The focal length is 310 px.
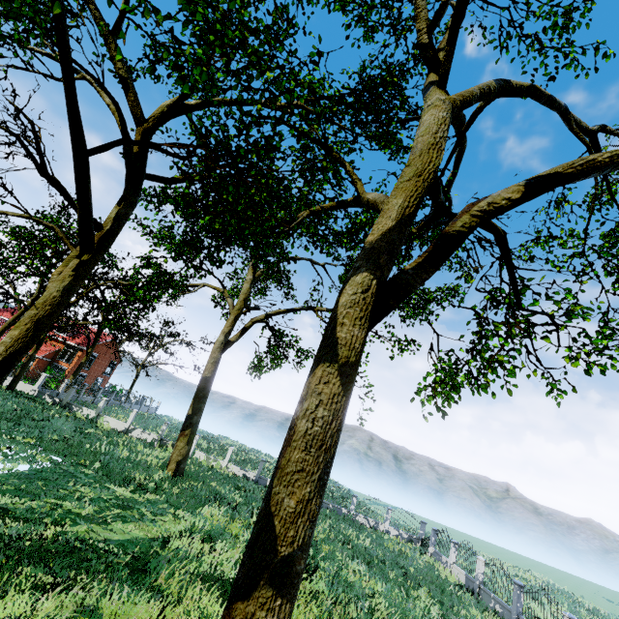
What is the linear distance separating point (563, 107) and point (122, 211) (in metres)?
15.0

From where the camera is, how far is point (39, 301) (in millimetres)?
8477

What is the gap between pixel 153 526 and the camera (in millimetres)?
12586

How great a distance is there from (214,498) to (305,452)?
18003mm

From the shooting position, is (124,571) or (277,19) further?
(277,19)

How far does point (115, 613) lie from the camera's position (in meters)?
7.44

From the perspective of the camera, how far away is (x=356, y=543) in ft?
66.5

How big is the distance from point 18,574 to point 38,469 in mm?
8331

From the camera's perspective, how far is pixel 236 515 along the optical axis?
17.2 metres

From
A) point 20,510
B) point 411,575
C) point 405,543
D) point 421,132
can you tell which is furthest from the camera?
point 405,543

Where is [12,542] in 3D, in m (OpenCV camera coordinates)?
(-8.17, 6.39, 8.50)

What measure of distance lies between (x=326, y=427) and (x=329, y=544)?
59.8ft

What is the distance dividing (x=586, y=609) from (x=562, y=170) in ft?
132

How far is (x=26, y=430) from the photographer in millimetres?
18672

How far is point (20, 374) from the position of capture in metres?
27.8

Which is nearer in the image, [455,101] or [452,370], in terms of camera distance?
[455,101]

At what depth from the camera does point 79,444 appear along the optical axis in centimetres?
1911

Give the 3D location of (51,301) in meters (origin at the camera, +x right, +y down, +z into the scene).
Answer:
(-7.09, -0.23, 8.52)

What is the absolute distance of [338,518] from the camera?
970 inches

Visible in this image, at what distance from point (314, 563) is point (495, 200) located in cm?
1535

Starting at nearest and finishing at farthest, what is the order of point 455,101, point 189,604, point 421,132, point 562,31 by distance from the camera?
point 421,132 < point 455,101 < point 189,604 < point 562,31

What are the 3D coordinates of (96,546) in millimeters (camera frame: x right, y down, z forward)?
(-6659, 7414, 9664)

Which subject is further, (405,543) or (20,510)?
(405,543)
